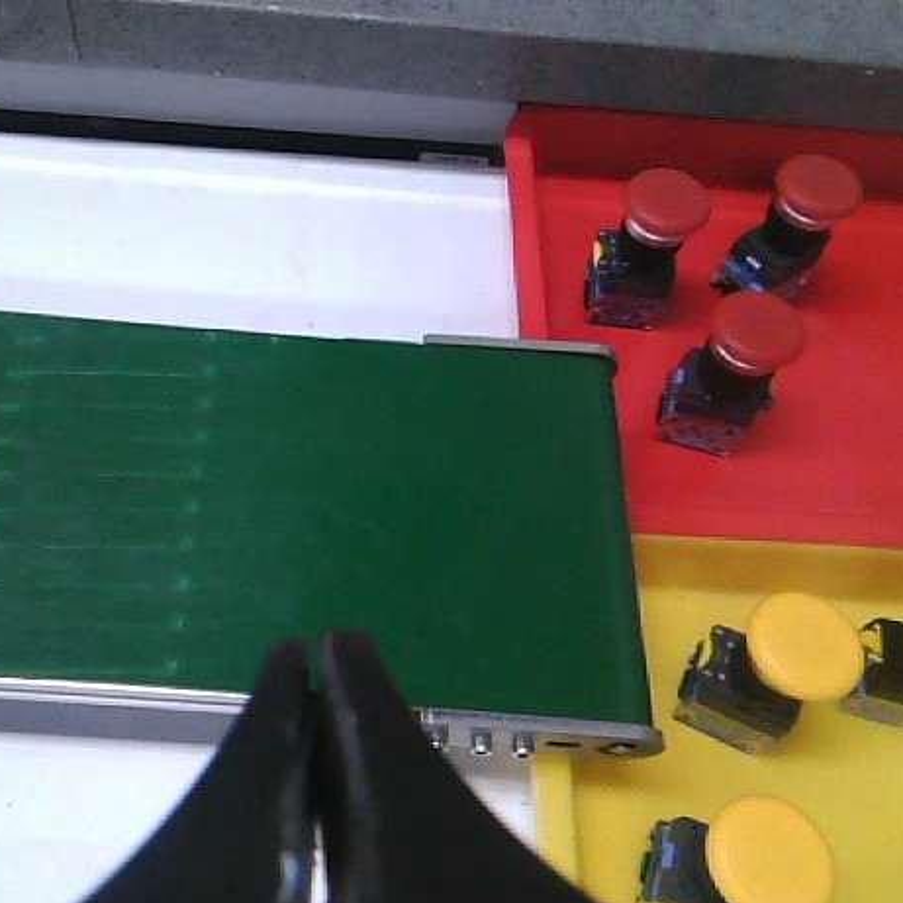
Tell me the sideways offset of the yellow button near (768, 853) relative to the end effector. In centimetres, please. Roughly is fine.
13 centimetres right, roughly.
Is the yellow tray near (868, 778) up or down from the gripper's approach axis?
Go down.
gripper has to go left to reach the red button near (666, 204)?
Nope.
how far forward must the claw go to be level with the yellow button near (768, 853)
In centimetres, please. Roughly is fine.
13 centimetres along the approach axis.
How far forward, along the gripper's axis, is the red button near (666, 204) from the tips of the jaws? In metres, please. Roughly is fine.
Looks like 0.33 metres.
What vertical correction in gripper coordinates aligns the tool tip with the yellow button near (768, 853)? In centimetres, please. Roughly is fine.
Move 14 centimetres down.
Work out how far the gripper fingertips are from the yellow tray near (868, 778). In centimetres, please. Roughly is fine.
I estimate 34 centimetres.
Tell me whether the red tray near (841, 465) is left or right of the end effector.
The red tray near (841, 465)? right.
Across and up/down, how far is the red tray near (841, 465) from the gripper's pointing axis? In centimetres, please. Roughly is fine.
Move 24 centimetres right and 9 centimetres down.
